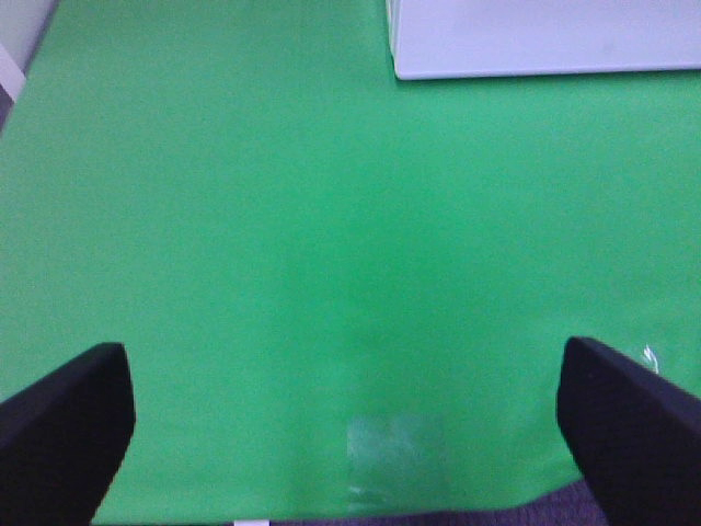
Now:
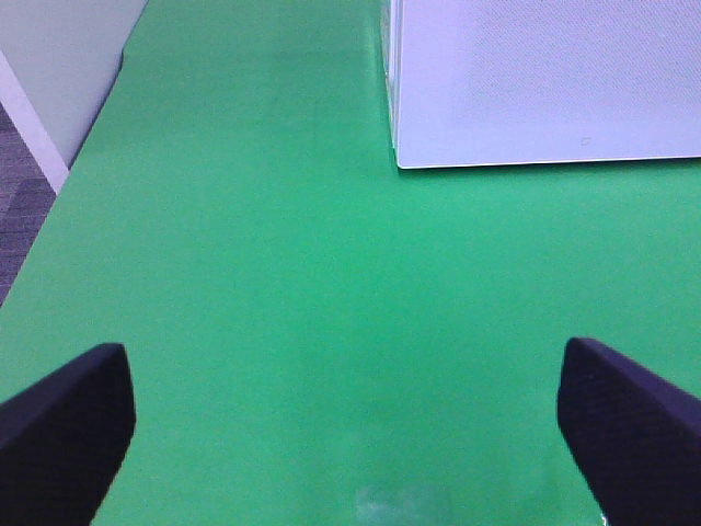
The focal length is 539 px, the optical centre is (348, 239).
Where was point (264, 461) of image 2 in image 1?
[252, 392]
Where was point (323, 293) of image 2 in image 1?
[312, 215]
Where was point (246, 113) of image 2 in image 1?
[224, 9]
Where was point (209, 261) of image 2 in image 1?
[188, 180]
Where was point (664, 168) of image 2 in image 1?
[685, 76]
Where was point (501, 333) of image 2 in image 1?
[500, 259]
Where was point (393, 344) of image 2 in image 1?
[387, 271]
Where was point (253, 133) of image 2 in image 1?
[232, 32]
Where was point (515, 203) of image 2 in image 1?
[521, 115]
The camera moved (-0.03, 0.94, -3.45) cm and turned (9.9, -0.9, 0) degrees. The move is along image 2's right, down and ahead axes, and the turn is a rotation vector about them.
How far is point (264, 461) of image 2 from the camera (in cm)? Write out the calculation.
In image 1: (252, 392)
Lens distortion: small
Corrected for the turn = (252, 392) rotated by (-9.9, 0.9, 0) degrees = (255, 498)
Shift in y = 498 - 461 = 37 px
Pixels from centre = 498 - 239 = 259 px
Depth = (focal length × move down - pixels from centre × move ahead) / shift = (539 × 0.94 - 259 × (-3.45)) / 37 = (506.66 - (-893.55)) / 37 = 1400.21 / 37 = 37.8 cm
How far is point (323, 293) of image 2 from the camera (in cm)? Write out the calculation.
In image 1: (312, 215)
Lens distortion: small
Corrected for the turn = (312, 215) rotated by (-9.9, 0.9, 0) degrees = (320, 309)
Shift in y = 309 - 293 = 16 px
Pixels from centre = 309 - 239 = 70 px
Depth = (focal length × move down - pixels from centre × move ahead) / shift = (539 × 0.94 - 70 × (-3.45)) / 16 = (506.66 - (-241.5)) / 16 = 748.16 / 16 = 46.8 cm
